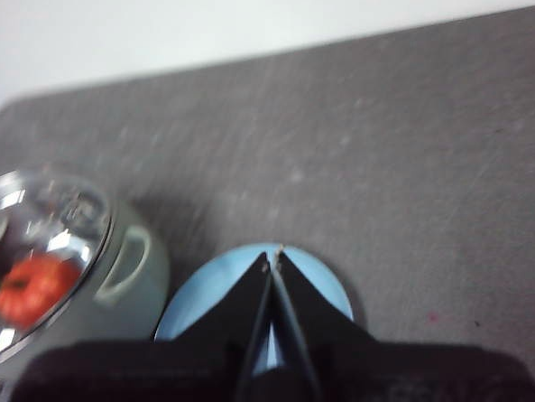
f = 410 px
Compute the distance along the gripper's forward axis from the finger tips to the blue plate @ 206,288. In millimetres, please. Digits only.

262

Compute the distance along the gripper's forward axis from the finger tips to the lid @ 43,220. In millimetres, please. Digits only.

316

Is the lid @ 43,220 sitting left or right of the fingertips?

left

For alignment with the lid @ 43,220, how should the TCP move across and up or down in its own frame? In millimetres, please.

left: 267; down: 141

